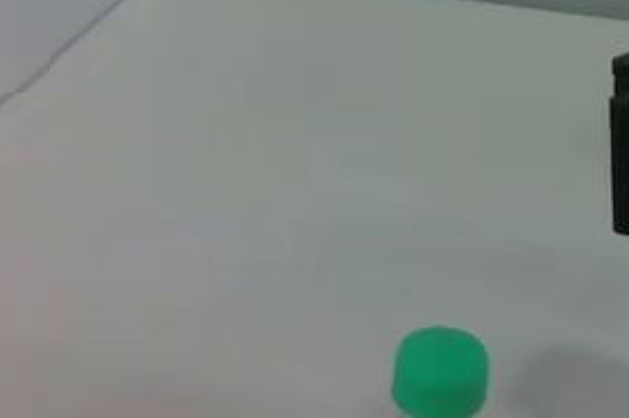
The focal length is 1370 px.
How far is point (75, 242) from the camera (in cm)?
52.6
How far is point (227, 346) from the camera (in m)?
0.478
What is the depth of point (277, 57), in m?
0.689
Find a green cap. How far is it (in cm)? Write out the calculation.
Pixel: (442, 362)
Endpoints: (394, 376), (487, 376)
Size in the image = 487 - 394 = 93 px
True size ~ 2.0 cm
Depth = focal length * true size / size in the image = 1370 * 2.0 / 93 = 29.5 cm
